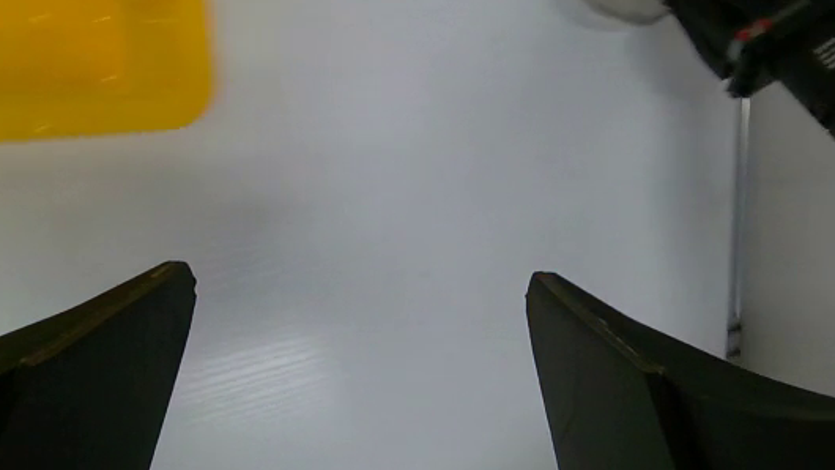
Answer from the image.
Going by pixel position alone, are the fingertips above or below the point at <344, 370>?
The fingertips appear above the point at <344, 370> in the photo.

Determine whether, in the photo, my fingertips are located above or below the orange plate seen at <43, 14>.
In the photo, the fingertips are below the orange plate seen at <43, 14>.

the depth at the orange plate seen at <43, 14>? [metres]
About 0.245 metres.

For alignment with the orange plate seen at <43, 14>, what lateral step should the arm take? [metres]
Best guess: 0.130 metres left.

